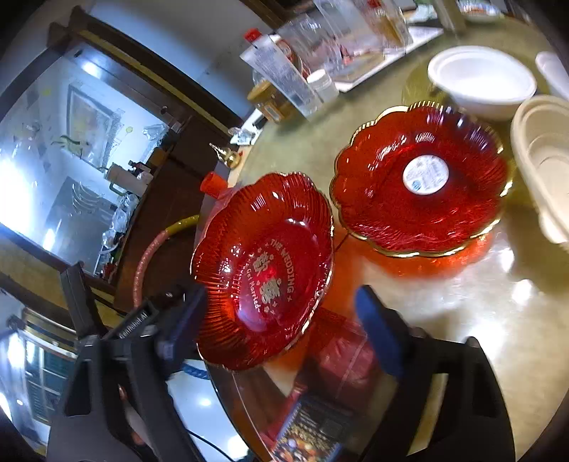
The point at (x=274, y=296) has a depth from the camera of 212mm.
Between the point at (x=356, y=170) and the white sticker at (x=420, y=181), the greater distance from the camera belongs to the point at (x=356, y=170).
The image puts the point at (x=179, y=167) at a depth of 1158mm.
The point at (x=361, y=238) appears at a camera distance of 145mm.
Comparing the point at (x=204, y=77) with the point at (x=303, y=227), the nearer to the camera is the point at (x=303, y=227).
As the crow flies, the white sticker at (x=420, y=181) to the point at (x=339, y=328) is 143mm.
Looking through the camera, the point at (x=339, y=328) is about 168mm away.
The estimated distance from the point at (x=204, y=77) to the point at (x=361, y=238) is 1923mm.
